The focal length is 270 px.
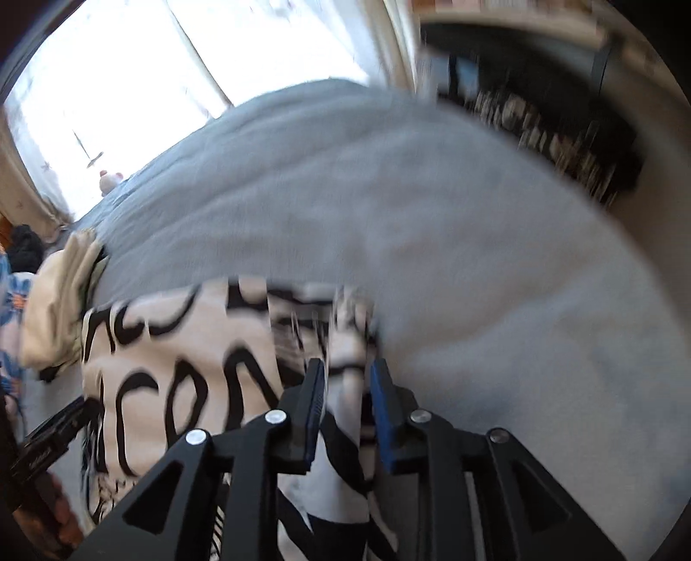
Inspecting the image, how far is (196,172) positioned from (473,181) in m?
0.538

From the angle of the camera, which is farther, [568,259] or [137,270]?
[137,270]

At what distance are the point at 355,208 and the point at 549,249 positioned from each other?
0.704 feet

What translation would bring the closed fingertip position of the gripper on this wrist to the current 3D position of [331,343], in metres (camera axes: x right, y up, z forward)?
(-0.009, 0.011, 0.015)

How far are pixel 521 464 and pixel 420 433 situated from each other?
34 mm

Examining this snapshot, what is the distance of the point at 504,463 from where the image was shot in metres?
0.052

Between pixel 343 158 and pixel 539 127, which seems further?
pixel 539 127

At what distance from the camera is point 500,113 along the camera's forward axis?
0.491 metres

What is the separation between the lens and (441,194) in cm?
26.7

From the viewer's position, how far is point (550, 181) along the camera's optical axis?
0.243 metres

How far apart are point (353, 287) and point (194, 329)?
133 mm

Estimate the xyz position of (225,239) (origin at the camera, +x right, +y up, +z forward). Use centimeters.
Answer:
(-15.7, 7.4, 31.0)

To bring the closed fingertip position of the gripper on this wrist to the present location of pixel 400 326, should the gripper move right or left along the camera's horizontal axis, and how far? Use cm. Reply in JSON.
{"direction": "right", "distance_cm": 4.0}

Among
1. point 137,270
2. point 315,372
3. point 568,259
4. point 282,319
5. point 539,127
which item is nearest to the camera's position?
point 315,372

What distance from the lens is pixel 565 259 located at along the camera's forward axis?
18.9cm

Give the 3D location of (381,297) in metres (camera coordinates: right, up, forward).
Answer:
(0.029, -0.001, 0.215)

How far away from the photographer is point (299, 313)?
160mm

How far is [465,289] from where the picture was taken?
0.201 meters

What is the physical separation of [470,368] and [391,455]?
124 millimetres

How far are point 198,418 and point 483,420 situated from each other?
18.1 centimetres

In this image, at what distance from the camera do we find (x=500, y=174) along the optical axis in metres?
0.264

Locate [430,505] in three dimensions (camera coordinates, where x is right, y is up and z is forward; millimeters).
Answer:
(19, -48, 44)

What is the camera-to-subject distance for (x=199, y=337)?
0.154 metres

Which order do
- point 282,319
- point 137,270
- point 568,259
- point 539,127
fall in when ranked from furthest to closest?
point 539,127 → point 137,270 → point 568,259 → point 282,319

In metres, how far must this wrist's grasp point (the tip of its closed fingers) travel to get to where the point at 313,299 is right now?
0.053

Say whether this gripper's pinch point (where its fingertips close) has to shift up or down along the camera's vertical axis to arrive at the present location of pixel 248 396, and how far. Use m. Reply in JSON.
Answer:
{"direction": "down", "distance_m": 0.021}

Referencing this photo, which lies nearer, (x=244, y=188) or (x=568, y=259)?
(x=568, y=259)
